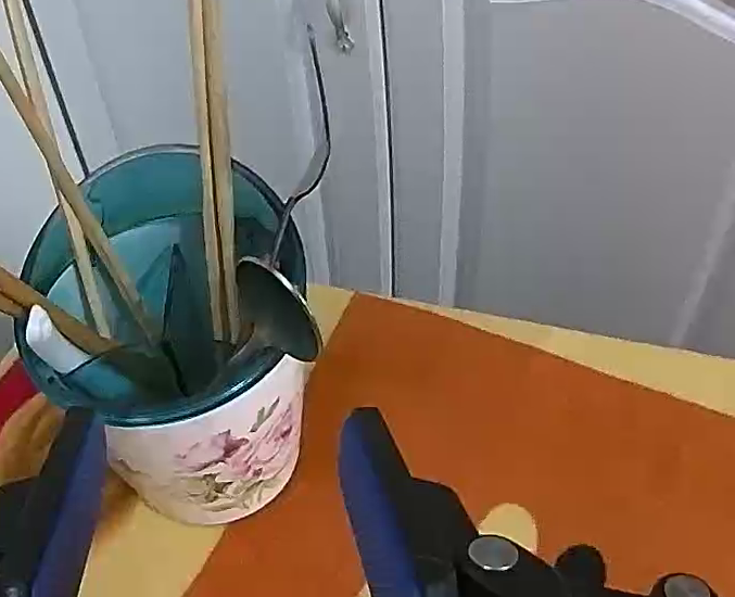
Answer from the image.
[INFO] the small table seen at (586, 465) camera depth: 13.0 inches
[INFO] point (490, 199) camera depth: 26.9 inches
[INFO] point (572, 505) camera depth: 12.4 inches
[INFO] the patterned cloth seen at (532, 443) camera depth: 13.4 inches
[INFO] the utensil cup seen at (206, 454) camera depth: 9.7 inches
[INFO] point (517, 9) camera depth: 20.7 inches
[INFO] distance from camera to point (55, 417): 13.9 inches
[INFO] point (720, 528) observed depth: 11.6 inches
